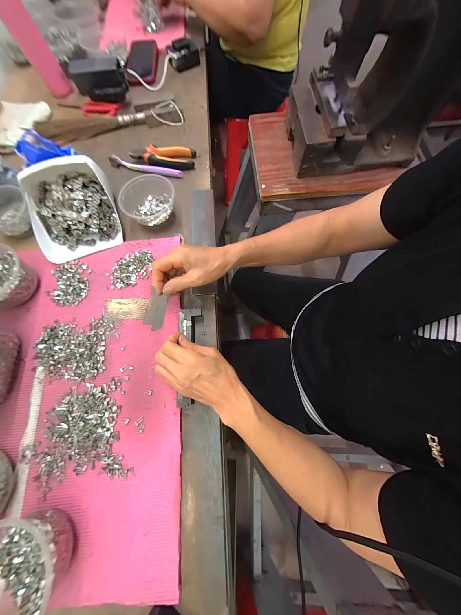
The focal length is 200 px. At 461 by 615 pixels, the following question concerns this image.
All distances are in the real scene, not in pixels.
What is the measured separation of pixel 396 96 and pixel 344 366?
1.726 ft

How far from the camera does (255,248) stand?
0.319 metres

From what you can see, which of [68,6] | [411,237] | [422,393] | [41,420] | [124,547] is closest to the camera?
[422,393]

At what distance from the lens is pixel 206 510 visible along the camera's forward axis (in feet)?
0.909

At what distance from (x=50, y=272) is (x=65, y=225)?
9.7cm

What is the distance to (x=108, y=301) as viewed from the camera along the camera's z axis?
1.190ft

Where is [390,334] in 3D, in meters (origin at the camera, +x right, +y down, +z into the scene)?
(0.177, 0.030, 0.220)

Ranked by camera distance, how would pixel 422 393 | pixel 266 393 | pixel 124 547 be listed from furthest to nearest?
pixel 266 393 → pixel 124 547 → pixel 422 393

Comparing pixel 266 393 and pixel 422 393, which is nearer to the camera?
pixel 422 393

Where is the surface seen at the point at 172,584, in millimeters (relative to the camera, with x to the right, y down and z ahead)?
(-71, 339, 243)

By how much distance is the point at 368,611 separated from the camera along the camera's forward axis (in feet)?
0.996

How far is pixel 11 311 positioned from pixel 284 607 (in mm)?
1037

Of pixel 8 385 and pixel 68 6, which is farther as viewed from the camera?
pixel 68 6

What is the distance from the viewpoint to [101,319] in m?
0.351

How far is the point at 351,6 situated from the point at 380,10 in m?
0.049

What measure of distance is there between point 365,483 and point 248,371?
357mm

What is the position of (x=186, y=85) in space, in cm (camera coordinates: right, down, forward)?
(-12.3, -62.3, 55.8)

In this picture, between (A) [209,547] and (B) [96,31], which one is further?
(B) [96,31]

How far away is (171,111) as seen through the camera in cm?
49.8

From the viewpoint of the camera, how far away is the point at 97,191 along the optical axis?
0.405 meters

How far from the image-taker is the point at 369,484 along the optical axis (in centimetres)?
23.1

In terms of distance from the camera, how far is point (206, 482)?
0.286 meters

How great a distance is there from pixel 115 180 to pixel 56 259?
0.835 ft
